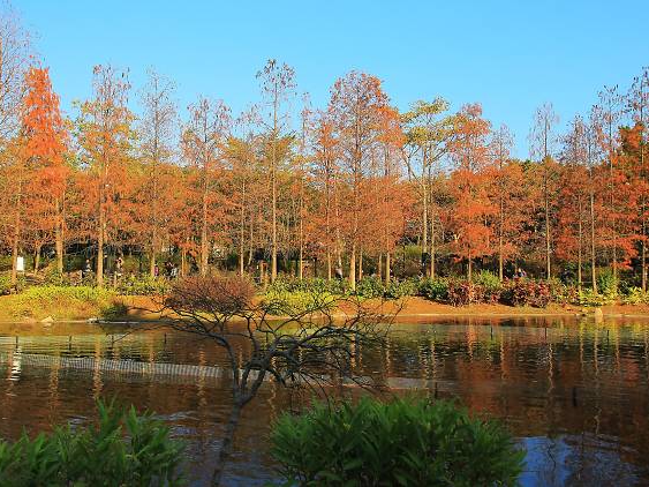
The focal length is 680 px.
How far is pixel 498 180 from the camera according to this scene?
151 feet

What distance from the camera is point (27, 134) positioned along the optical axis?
34.9 metres

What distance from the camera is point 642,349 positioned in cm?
2253

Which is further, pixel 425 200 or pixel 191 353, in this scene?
pixel 425 200

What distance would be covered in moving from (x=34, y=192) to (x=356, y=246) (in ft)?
59.6

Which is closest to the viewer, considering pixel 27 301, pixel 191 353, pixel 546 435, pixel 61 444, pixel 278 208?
pixel 61 444

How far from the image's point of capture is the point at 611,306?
40.1 metres

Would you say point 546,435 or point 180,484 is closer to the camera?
point 180,484

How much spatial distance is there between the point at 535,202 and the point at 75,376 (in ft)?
128

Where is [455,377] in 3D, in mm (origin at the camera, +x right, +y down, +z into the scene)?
(3148, 3224, 16397)

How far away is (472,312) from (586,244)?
36.8ft

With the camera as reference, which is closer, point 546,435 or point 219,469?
point 219,469

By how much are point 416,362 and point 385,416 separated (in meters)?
13.0

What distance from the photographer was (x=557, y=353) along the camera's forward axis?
2124 cm

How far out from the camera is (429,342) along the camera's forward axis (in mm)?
24224

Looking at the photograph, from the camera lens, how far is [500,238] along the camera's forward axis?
44.1 meters

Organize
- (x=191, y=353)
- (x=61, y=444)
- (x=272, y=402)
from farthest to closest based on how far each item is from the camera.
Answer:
(x=191, y=353) → (x=272, y=402) → (x=61, y=444)

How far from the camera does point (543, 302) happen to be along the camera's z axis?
39785 millimetres

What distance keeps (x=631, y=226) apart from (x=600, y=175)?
3.88m

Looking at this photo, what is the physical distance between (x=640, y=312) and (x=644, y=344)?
642 inches

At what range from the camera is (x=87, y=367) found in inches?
663

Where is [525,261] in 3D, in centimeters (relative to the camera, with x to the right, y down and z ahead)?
(1547, 138, 5298)

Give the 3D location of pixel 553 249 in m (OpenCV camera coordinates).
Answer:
(16.24, 0.45, 48.72)
